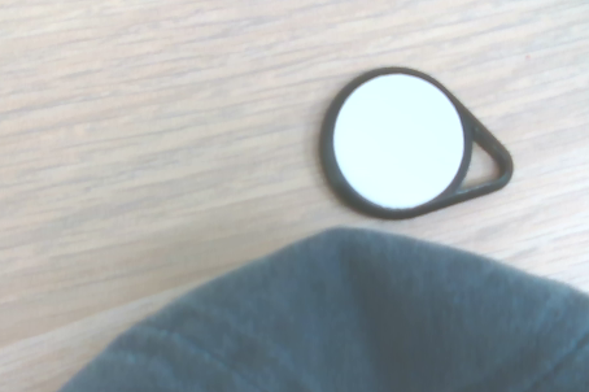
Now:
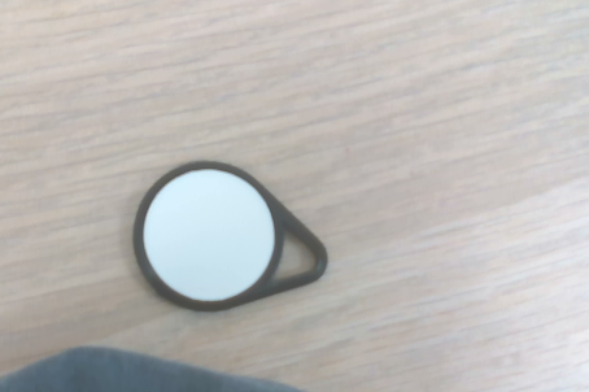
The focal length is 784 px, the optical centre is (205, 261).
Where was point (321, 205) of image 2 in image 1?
[503, 113]
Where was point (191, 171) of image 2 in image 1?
[379, 76]
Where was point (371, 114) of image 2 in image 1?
[550, 22]
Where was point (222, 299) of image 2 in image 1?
[412, 206]
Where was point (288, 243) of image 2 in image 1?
[474, 150]
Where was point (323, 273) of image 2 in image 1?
[508, 181]
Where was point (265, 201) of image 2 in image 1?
[454, 107]
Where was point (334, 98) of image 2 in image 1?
[513, 5]
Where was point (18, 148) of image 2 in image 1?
[202, 55]
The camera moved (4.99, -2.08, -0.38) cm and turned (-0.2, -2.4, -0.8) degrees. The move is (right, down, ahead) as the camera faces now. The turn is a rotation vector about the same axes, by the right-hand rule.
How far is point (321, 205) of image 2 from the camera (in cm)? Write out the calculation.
In image 1: (503, 113)
Lens distortion: small
Corrected for the turn = (503, 113) rotated by (0.2, 2.4, 0.8) degrees = (544, 112)
Disparity in x = 544 - 321 = 223 px
Pixels from centre = 544 - 205 = 339 px
Depth = (focal length · move right - pixels from centre · move ahead) / disparity = (784 · 4.99 - 339 · (-0.38)) / 223 = (3912.16 - (-128.82)) / 223 = 4040.98 / 223 = 18.1 cm
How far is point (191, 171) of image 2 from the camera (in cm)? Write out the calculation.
In image 1: (379, 76)
Lens distortion: small
Corrected for the turn = (379, 76) rotated by (0.2, 2.4, 0.8) degrees = (417, 74)
Disparity in x = 417 - 191 = 226 px
Pixels from centre = 417 - 205 = 212 px
Depth = (focal length · move right - pixels from centre · move ahead) / disparity = (784 · 4.99 - 212 · (-0.38)) / 226 = (3912.16 - (-80.56)) / 226 = 3992.72 / 226 = 17.7 cm
